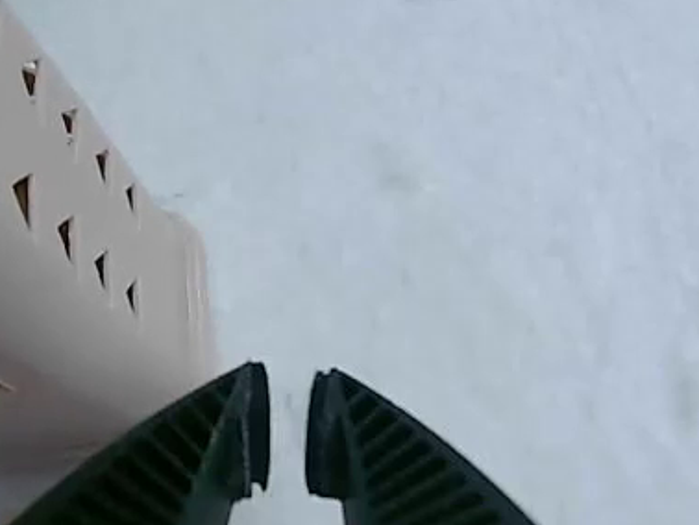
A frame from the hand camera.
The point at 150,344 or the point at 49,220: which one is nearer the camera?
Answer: point at 49,220
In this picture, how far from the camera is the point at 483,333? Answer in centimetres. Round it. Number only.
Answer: 23
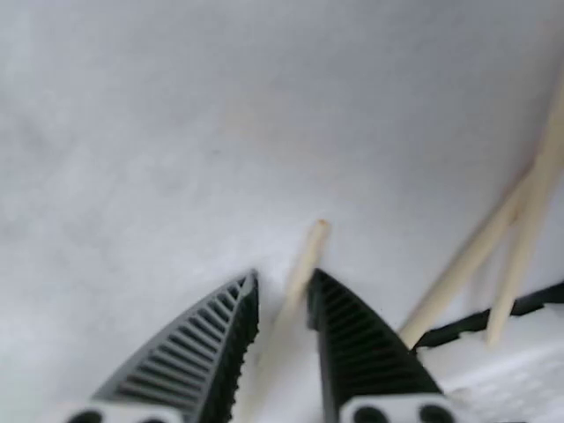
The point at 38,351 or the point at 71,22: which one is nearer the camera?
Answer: point at 71,22
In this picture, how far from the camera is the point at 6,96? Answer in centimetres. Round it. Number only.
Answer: 9
